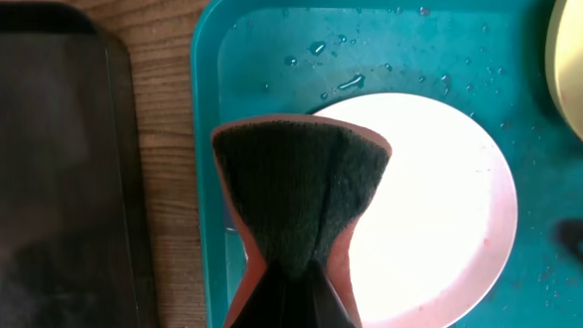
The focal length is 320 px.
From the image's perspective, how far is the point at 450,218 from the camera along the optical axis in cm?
23.7

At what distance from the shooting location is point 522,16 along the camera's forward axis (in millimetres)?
208

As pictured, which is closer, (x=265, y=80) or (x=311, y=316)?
(x=311, y=316)

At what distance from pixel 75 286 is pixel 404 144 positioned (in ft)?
0.873

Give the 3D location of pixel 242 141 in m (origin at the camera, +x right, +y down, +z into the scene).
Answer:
(-0.013, -0.006, 0.089)

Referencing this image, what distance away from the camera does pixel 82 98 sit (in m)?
0.213

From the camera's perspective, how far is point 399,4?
20.3 centimetres

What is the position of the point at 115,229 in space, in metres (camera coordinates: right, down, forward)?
(-0.129, 0.048, 0.236)

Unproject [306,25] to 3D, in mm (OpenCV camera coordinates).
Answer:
(10, -89, 207)

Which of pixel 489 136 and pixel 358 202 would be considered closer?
pixel 358 202

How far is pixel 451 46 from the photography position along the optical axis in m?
0.211

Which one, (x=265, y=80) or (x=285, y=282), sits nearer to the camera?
(x=285, y=282)

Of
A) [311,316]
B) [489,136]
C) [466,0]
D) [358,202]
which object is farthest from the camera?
[489,136]

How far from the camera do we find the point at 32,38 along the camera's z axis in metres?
0.203

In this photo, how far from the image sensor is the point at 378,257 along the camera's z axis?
24.5 cm

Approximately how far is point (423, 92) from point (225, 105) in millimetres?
134

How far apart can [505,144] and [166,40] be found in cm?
24.4

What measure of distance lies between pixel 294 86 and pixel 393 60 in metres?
0.068

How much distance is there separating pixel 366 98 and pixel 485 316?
20.6 centimetres

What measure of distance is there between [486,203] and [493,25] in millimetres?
123

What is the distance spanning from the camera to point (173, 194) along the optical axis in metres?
0.234

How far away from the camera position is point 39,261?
23.9 centimetres

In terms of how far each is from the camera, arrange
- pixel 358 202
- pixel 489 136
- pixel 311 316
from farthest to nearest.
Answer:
pixel 489 136, pixel 358 202, pixel 311 316
